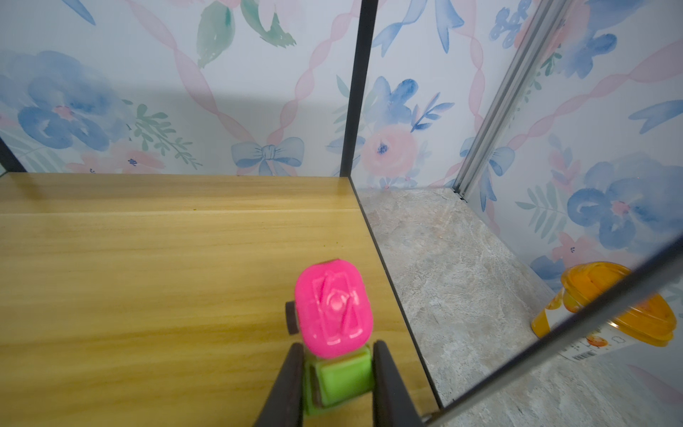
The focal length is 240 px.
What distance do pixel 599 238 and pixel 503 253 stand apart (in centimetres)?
13.8

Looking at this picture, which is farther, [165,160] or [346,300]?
[165,160]

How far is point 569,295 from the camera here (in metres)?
0.297

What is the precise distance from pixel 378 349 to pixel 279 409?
1.36 inches

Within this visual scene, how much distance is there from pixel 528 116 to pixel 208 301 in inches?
25.56

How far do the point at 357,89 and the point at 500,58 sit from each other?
1.542ft

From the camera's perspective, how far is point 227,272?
0.155m

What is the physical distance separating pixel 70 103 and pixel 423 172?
0.684 m

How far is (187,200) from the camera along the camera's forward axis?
0.200 meters

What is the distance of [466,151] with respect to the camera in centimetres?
61.4

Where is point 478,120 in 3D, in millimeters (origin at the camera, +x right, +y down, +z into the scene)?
(338, -217, 568)

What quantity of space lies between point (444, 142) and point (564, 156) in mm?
220

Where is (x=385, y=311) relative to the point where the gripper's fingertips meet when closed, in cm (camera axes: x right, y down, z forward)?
(3.1, 0.3, 5.4)

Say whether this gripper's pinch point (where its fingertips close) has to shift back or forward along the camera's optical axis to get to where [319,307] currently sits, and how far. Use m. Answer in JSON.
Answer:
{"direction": "back", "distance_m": 0.017}

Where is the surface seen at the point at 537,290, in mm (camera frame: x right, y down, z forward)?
(345, 116, 411)

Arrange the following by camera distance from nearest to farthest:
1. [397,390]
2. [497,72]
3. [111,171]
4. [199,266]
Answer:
[397,390] → [199,266] → [111,171] → [497,72]

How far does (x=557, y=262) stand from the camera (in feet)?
1.531

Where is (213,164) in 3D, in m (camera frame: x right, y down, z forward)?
(-0.243, -0.099, 0.474)

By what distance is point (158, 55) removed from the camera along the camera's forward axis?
1.174ft

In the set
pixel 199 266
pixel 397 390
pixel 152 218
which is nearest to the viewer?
pixel 397 390

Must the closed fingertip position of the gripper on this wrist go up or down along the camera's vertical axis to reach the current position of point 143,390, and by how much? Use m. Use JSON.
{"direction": "down", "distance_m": 0.020}

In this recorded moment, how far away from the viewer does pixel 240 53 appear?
38.2 centimetres

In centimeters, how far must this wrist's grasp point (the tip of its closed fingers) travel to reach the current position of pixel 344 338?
2.5

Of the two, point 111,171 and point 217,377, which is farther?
point 111,171

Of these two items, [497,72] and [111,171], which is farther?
[497,72]

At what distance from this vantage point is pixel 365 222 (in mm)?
207

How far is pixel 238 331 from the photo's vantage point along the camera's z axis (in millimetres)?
129
